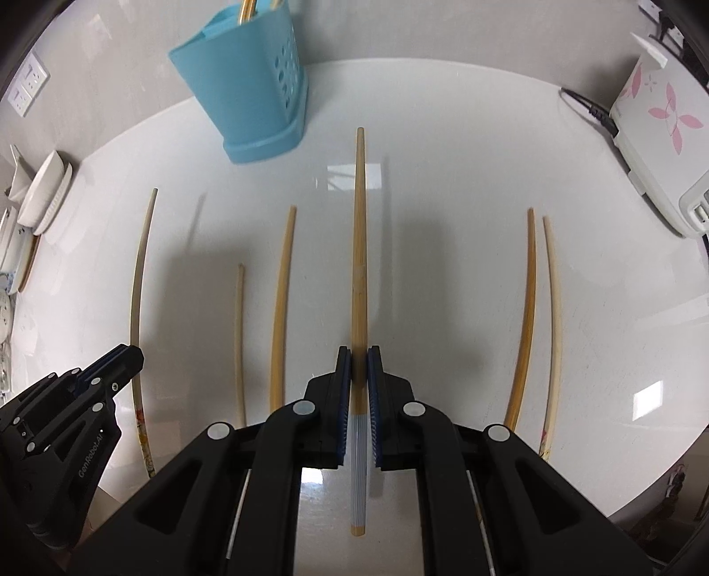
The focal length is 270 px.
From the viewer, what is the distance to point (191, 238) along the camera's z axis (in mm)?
201

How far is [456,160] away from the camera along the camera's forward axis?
0.206 metres

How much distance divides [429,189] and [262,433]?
19.5 centimetres

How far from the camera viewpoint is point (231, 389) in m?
0.162

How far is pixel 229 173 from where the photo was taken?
0.220m

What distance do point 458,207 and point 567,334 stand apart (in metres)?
0.127

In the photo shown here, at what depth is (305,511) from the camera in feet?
0.441

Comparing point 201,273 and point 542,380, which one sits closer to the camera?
point 542,380

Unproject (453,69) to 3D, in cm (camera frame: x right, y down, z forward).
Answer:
(11.9, -28.5, 25.4)

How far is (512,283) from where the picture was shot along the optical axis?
17.1 cm

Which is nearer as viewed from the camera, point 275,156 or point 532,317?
point 532,317

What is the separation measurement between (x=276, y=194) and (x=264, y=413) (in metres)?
0.166

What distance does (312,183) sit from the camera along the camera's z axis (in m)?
0.207

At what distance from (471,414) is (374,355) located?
0.087 m

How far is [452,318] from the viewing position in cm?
16.7

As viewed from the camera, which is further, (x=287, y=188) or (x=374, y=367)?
(x=287, y=188)

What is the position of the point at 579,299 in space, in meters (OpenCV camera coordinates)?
(0.170, 0.008, 0.163)

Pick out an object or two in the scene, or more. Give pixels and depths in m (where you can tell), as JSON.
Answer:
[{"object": "blue utensil holder", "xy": [253, 84], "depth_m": 0.146}, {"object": "darker bamboo chopstick", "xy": [360, 231]}]
